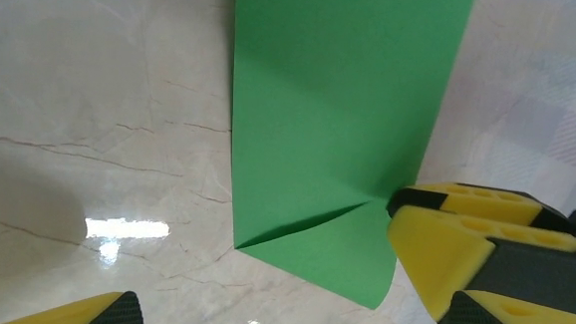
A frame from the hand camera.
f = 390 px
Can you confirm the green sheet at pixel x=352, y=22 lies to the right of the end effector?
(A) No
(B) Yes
(B) Yes

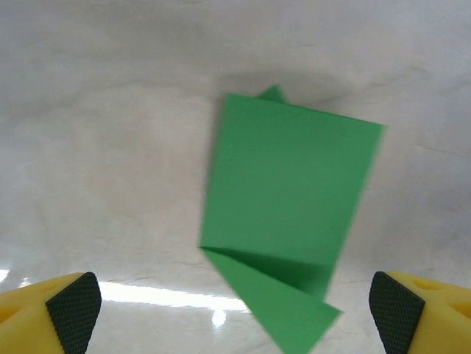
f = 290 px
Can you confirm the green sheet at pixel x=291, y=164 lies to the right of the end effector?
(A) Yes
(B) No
(A) Yes

